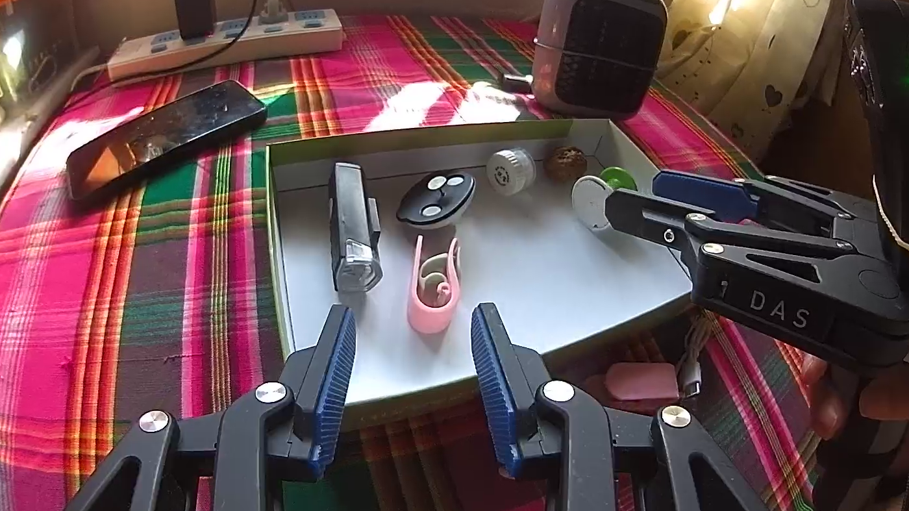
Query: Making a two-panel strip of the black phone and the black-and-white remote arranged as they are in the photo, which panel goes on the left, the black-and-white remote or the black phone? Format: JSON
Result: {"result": "the black phone"}
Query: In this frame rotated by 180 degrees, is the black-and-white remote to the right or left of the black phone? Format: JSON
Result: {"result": "left"}
